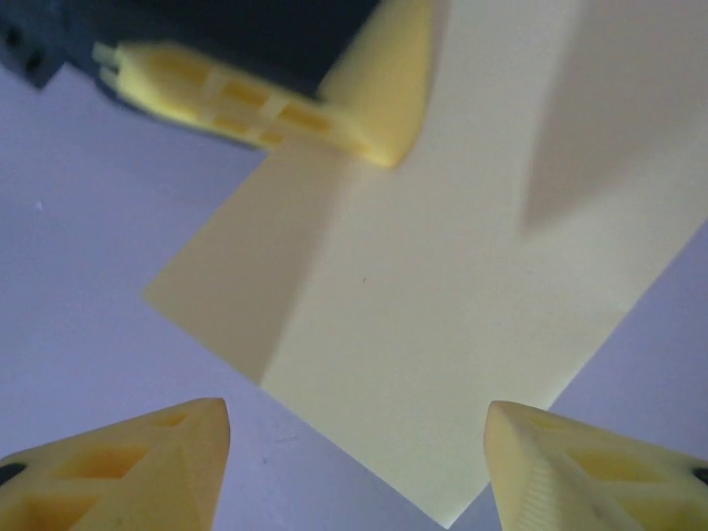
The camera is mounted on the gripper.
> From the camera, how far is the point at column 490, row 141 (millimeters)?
~146 millimeters
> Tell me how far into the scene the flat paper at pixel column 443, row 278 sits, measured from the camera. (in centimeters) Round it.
~14 centimeters
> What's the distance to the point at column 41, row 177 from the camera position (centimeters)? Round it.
~21 centimeters
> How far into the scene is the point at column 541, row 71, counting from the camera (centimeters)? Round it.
~15 centimeters
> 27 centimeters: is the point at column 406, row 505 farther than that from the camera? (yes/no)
No
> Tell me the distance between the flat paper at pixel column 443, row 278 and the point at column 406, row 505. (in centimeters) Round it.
~7 centimeters
